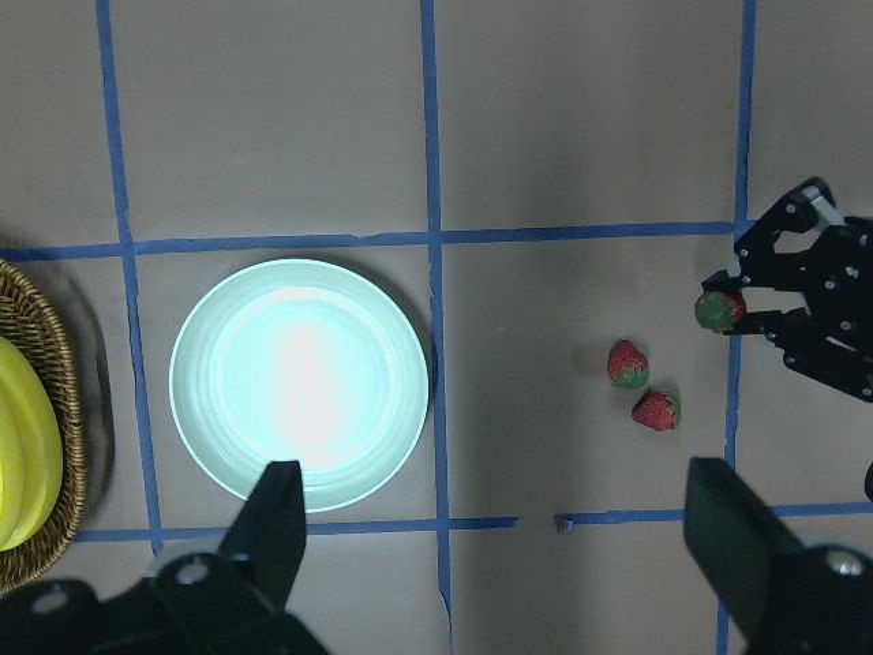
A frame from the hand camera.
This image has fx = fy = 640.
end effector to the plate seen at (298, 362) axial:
33 cm.
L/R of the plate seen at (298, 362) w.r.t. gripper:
Left.
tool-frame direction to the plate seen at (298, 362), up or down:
Down.
